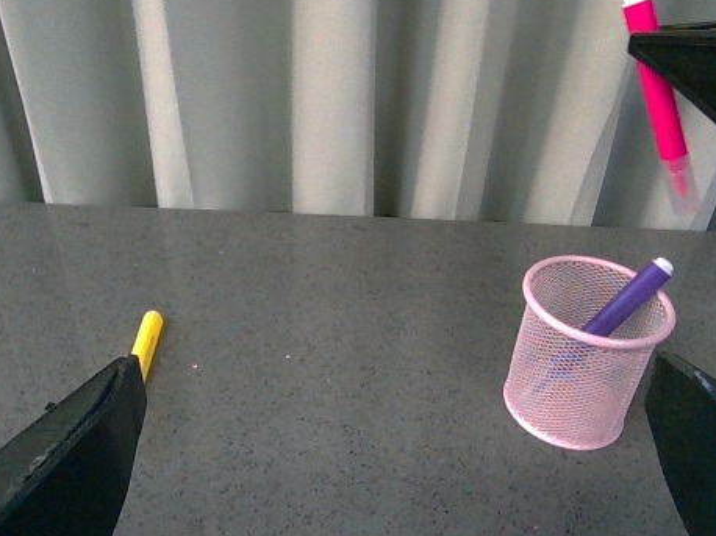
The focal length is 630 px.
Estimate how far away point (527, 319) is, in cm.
39.7
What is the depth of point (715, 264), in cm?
61.5
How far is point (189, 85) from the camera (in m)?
0.593
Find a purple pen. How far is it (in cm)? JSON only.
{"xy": [652, 277], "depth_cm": 38.2}
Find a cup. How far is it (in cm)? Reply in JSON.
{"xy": [572, 380], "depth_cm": 37.9}
